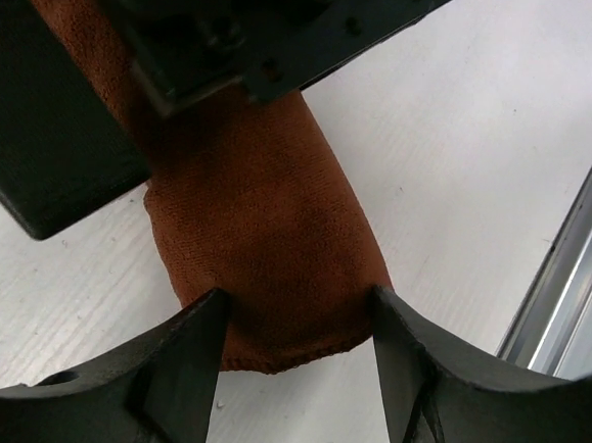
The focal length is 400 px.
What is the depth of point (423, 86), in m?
0.216
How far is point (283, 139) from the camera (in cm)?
13.0
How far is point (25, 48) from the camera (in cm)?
6.4
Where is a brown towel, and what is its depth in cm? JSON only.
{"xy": [258, 217], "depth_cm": 12.9}
